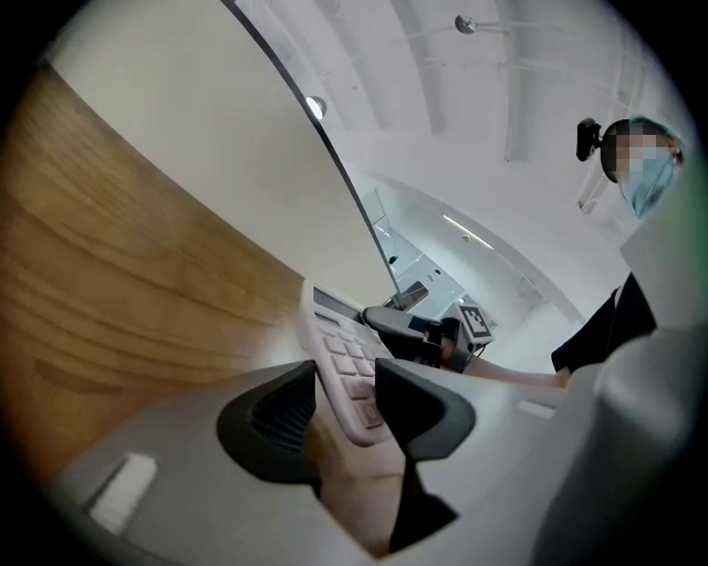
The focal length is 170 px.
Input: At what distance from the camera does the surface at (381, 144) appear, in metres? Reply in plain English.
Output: The surface at (381, 144) appears at a camera distance of 2.664 m.
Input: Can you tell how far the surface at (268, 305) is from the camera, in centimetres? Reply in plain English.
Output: The camera is separated from the surface at (268, 305) by 24.5 cm.
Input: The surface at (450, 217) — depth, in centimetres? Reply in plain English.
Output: In camera coordinates, the surface at (450, 217) has a depth of 176.9 cm.
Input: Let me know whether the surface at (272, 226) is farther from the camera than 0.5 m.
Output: No
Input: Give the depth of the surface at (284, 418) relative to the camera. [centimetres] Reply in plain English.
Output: The surface at (284, 418) appears at a camera distance of 6.7 cm.
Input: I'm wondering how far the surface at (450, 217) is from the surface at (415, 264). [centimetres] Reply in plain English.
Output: The segment joining the surface at (415, 264) and the surface at (450, 217) has a length of 197.2 cm.
